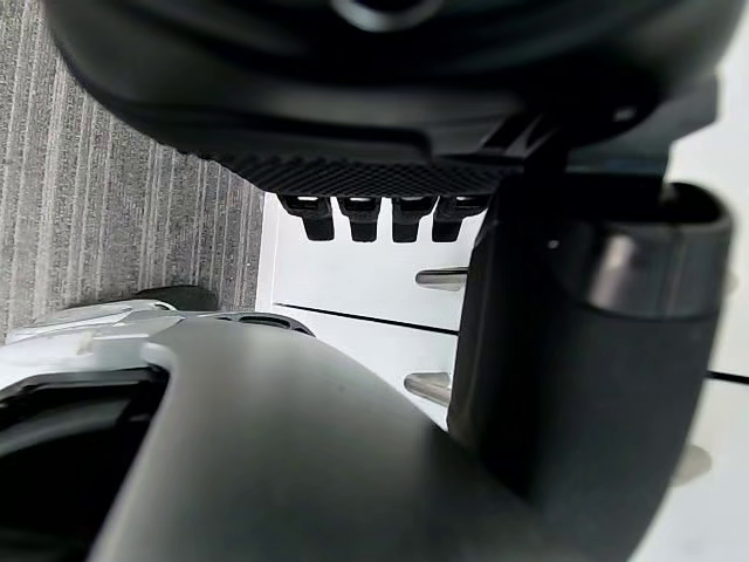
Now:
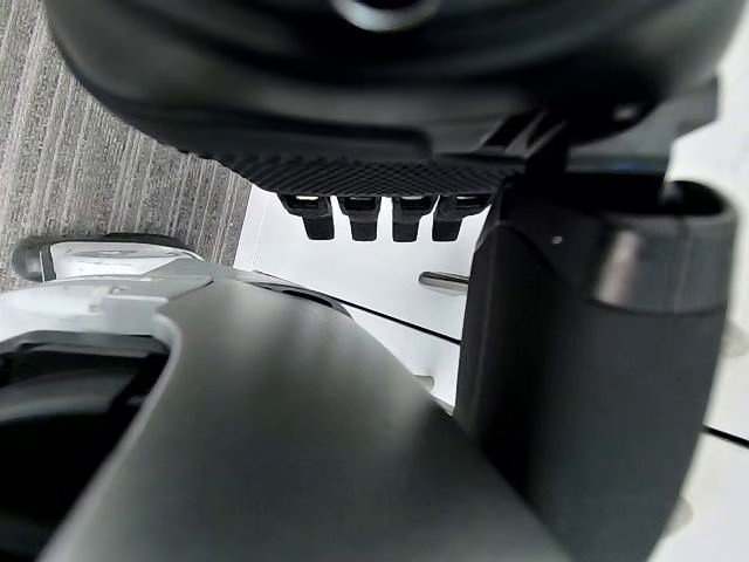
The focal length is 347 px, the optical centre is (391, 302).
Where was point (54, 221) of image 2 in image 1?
[90, 288]
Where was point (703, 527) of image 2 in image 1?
[724, 472]
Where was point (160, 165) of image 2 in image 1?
[177, 221]
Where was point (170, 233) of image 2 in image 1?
[194, 282]
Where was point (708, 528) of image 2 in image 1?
[729, 472]
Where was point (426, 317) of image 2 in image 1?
[432, 316]
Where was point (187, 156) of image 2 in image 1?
[200, 209]
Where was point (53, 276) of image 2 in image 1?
hidden
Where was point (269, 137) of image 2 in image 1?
on the gripper
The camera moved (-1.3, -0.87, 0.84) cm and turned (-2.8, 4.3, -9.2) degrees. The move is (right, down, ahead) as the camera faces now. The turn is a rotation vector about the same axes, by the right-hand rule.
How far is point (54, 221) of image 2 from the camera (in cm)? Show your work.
Same point in image 1: (90, 288)
Lens distortion: small
With the camera's turn undone = (90, 288) rotated by (2.8, -4.3, 9.2) degrees = (47, 215)
Shift in x = 47 - 54 = -7 px, too small to triangulate
Depth by eye ~ 42.3 cm
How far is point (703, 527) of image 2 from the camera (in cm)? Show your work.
Same point in image 1: (724, 472)
Lens distortion: small
With the camera's turn undone = (724, 472) rotated by (2.8, -4.3, 9.2) degrees = (644, 486)
Shift in x = 644 - 703 = -59 px
Pixels from centre = 644 - 391 = 253 px
Depth = (focal length * move right - pixels from centre * move ahead) / shift = (347 * (-1.3) - 253 * 0.84) / (-59) = (-451.1 - 212.52) / (-59) = -663.62 / (-59) = 11.2 cm
